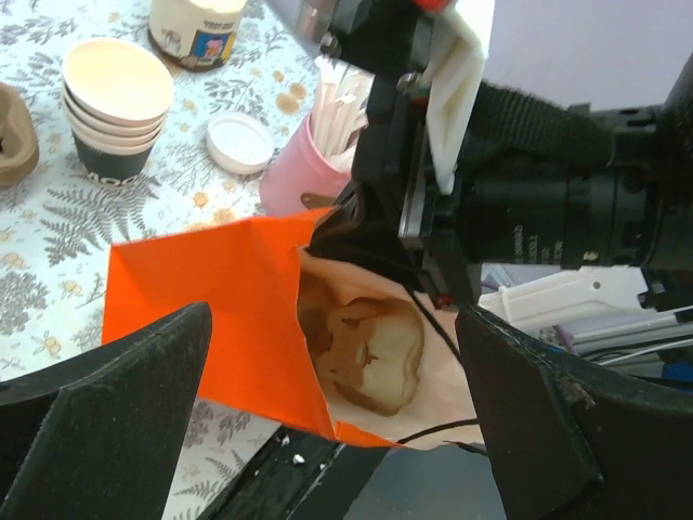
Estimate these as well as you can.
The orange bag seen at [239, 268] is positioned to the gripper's left.
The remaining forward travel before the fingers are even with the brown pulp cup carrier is 27.2 cm.
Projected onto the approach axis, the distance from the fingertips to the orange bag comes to 6.7 cm.
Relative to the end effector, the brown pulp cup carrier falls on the left.
